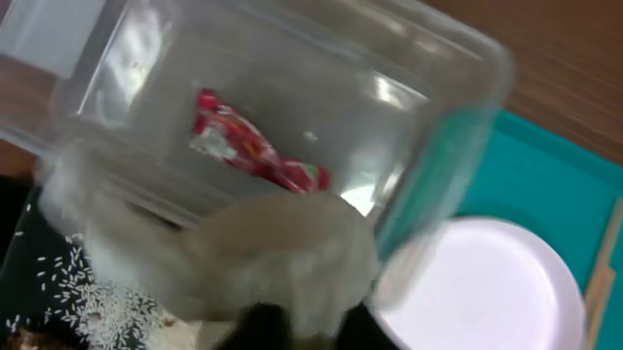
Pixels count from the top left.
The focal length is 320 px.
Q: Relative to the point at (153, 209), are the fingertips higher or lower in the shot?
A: Lower.
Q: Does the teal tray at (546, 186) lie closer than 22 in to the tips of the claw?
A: Yes.
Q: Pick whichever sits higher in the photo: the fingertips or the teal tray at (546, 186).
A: The teal tray at (546, 186).
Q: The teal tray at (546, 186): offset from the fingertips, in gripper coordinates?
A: 8.9 in to the right, then 2.7 in down, then 7.7 in forward.
